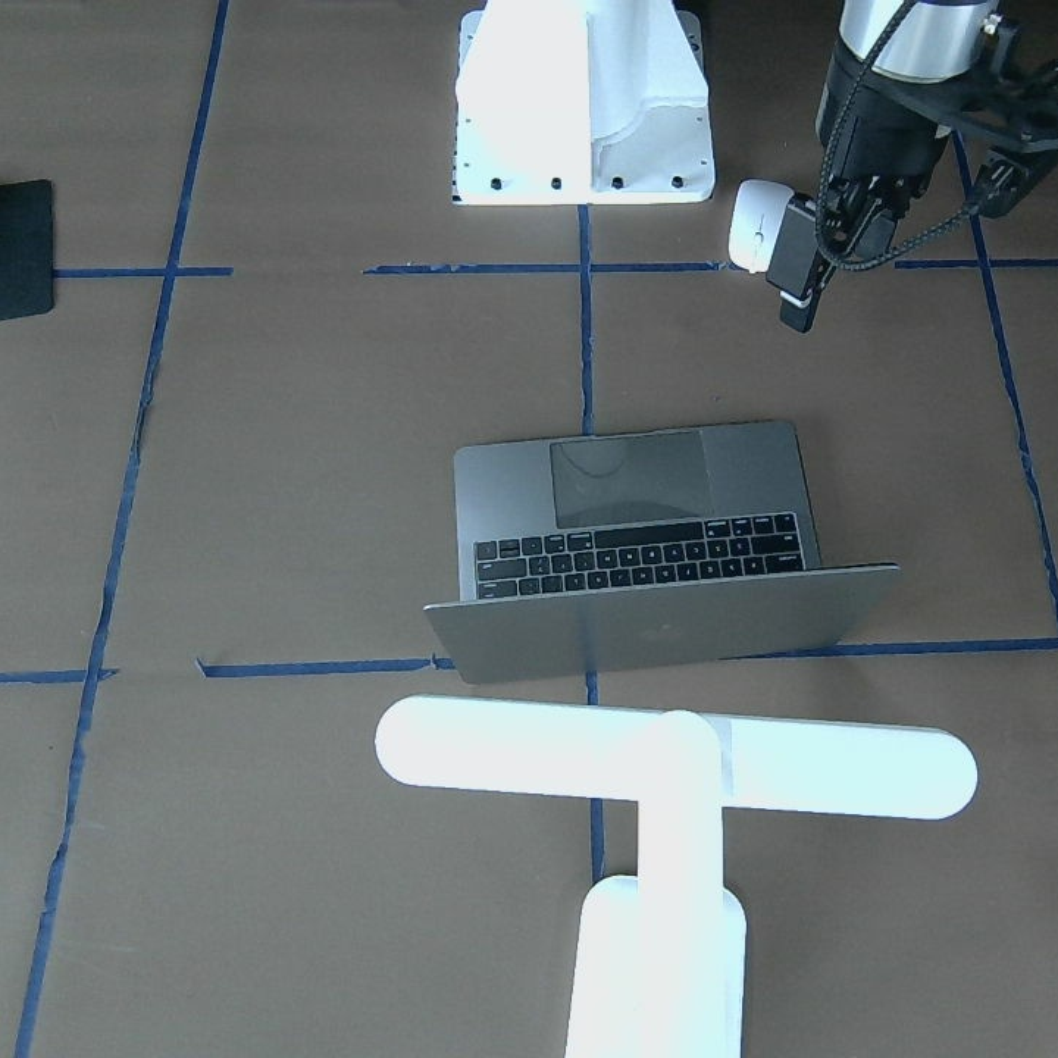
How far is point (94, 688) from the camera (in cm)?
80.9
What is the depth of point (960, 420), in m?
0.949
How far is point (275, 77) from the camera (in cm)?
107.9
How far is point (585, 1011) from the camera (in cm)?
70.6
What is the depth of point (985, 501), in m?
0.915
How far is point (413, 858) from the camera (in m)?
0.765
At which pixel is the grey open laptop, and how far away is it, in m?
(540, 573), 0.852 m
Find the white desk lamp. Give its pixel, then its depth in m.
(659, 966), 0.422 m
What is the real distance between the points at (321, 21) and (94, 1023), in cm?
99.7
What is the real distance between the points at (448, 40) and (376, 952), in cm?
92.8
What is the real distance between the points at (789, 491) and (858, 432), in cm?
9.6
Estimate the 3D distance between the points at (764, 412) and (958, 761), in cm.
52.1
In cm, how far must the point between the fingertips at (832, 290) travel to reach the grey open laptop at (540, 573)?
34.0
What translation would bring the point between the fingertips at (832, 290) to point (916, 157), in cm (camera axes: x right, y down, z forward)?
2.5, -4.2, -12.3
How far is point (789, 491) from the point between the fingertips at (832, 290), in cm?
25.3
